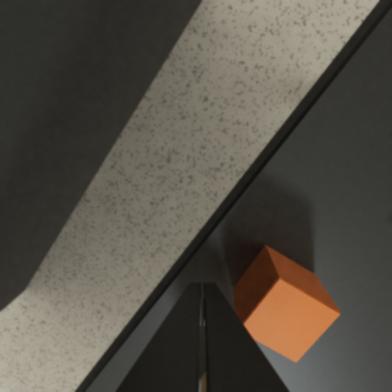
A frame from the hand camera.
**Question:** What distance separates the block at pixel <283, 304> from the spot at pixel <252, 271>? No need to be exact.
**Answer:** 3 centimeters

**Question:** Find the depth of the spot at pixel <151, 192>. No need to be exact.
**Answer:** 114 centimeters

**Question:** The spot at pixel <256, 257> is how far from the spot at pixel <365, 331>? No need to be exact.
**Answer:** 10 centimeters

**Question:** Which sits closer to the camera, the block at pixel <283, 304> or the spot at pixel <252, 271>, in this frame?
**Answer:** the block at pixel <283, 304>

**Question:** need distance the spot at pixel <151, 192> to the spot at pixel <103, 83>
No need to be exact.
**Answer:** 54 centimeters

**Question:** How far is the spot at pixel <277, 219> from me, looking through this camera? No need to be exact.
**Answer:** 17 centimeters

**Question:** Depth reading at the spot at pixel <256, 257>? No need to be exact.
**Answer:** 18 centimeters

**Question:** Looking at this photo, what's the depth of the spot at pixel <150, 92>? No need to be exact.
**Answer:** 104 centimeters

